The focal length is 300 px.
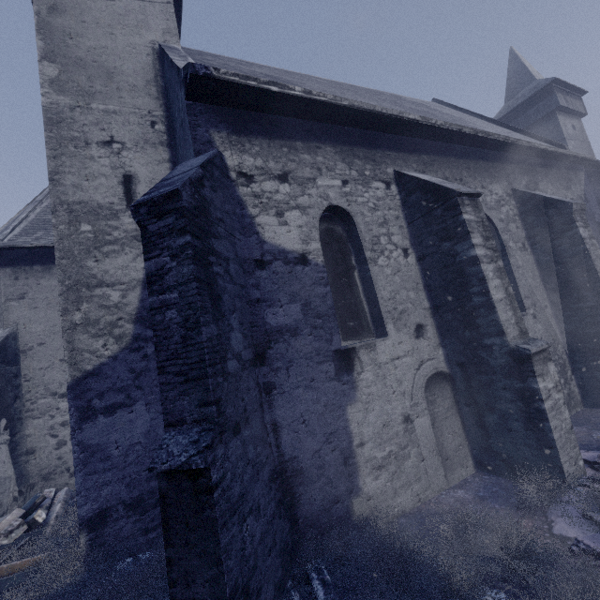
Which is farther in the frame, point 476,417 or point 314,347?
point 476,417

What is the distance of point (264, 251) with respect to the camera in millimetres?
4859

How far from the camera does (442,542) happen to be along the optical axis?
12.3 feet

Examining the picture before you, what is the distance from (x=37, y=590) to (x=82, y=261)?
5.21 meters

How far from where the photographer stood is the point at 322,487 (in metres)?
4.41

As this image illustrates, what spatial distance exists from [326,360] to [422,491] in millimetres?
2800

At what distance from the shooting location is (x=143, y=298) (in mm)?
6156

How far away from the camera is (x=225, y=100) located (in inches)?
196

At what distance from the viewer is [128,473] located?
212 inches

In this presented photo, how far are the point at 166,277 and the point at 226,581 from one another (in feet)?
9.64

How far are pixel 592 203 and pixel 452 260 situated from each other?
358 inches

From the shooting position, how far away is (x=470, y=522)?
154 inches

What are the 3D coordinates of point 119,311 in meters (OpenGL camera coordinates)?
(-3.56, -0.23, -5.92)

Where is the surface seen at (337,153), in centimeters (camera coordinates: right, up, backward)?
(76, 293, -599)

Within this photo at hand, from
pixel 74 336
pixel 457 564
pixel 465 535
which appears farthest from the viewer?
pixel 74 336

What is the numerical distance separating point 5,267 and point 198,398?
31.3 ft

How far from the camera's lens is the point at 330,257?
5.76 metres

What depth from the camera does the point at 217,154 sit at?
15.2 ft

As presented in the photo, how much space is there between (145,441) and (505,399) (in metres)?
6.45

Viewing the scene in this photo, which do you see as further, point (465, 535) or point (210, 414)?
point (465, 535)

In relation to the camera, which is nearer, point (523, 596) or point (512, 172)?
point (523, 596)

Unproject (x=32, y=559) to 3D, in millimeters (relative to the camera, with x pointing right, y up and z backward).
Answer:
(-4572, -4428, -5125)

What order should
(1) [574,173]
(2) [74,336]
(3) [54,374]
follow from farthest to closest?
(1) [574,173]
(3) [54,374]
(2) [74,336]
